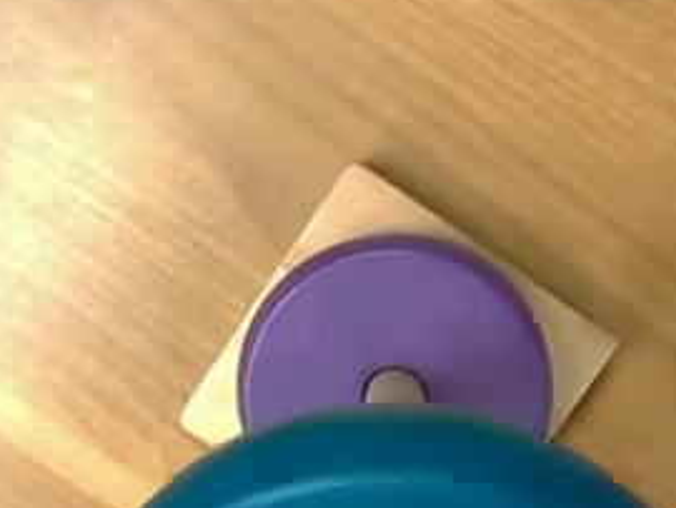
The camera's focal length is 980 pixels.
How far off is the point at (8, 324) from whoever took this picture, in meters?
Depth: 0.277 m.
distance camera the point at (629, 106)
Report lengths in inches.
10.3 in or so.
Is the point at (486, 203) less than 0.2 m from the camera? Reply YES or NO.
NO.
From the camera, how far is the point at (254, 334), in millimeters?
Maybe 235 mm.
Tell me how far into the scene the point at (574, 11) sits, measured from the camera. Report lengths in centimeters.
That's 26.1 cm.
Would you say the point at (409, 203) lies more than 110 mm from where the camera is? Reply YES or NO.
YES.
